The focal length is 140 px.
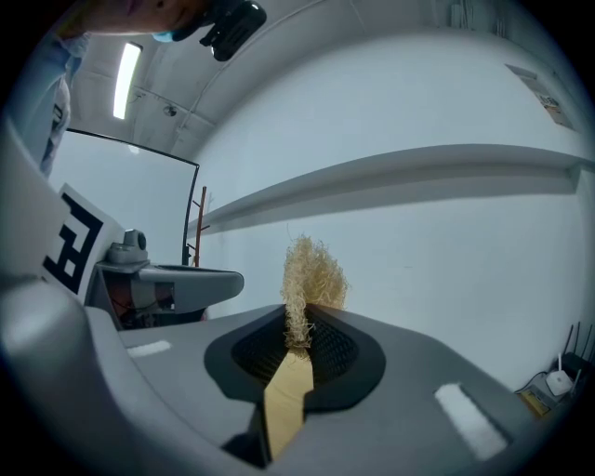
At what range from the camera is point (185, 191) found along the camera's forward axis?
2.483 ft

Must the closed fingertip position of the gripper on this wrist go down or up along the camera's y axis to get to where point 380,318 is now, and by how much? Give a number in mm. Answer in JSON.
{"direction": "down", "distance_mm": 282}

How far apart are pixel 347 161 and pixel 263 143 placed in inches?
23.93

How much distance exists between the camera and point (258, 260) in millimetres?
914

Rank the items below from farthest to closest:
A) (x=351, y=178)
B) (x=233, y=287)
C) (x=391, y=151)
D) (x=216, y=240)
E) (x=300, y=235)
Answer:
(x=216, y=240) → (x=300, y=235) → (x=351, y=178) → (x=391, y=151) → (x=233, y=287)

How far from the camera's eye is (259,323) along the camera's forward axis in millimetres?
73

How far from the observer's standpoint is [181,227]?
0.737 meters

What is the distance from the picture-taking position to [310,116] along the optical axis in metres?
0.619

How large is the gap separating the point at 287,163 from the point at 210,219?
3.770 feet

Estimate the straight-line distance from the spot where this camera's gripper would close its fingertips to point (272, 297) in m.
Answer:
0.786

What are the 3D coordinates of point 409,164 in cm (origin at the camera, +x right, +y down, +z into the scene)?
(44.9, -29.4, 44.8)

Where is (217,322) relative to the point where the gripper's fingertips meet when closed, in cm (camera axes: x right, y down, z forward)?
(-4.0, -0.3, -3.9)

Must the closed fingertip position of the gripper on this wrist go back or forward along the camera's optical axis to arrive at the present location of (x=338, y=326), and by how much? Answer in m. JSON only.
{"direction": "back", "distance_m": 0.034}

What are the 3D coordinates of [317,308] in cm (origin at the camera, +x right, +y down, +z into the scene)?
(1.4, 5.3, 9.7)

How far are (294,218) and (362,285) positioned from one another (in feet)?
1.615

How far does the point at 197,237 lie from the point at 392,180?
1.413 meters

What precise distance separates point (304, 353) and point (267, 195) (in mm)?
834

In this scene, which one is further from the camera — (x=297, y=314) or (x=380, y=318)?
(x=380, y=318)

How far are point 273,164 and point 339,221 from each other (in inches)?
18.65

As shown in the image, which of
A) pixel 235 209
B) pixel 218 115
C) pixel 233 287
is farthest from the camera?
pixel 218 115

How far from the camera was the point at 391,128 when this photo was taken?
1.311ft

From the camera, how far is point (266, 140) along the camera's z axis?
2.609 ft

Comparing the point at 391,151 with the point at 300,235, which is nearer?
the point at 391,151

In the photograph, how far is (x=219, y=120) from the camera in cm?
156.8

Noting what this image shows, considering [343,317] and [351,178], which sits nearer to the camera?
[343,317]

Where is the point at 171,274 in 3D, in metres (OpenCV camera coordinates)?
(-0.095, 0.029, 0.082)

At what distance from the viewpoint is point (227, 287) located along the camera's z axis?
4.88 inches
